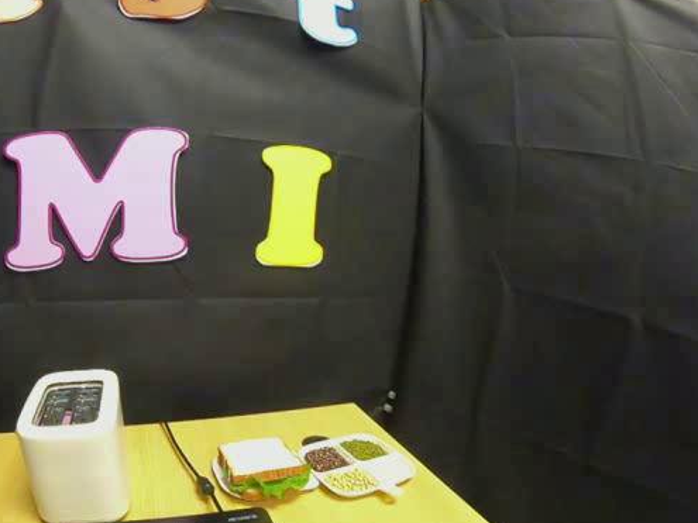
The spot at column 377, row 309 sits 1.13 m from the camera.
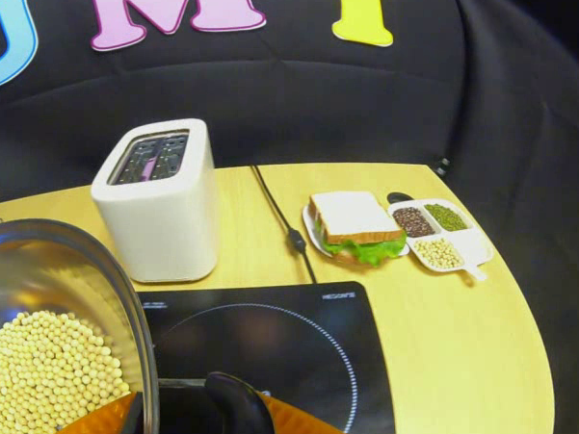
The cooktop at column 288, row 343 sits 0.26 m from the camera.
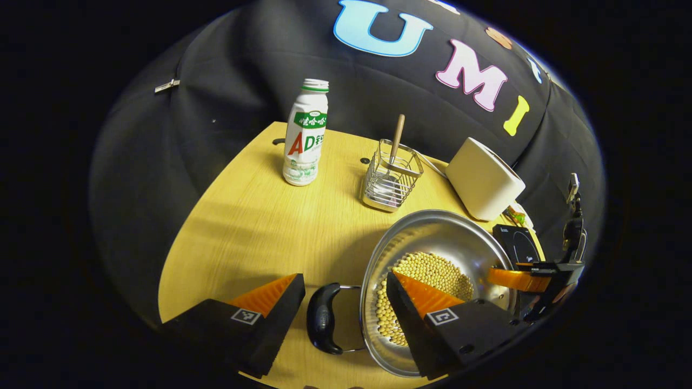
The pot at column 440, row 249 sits 0.24 m from the camera.
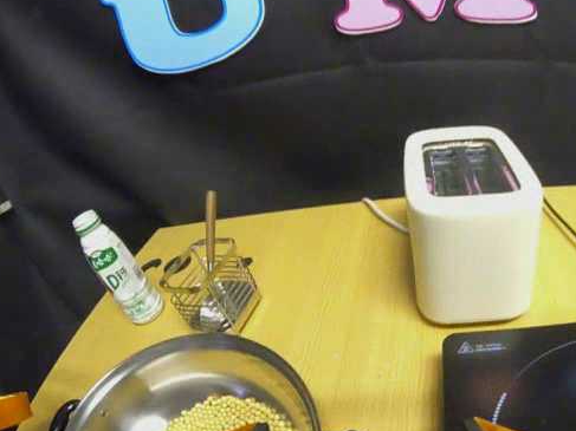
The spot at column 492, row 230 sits 0.28 m from the camera.
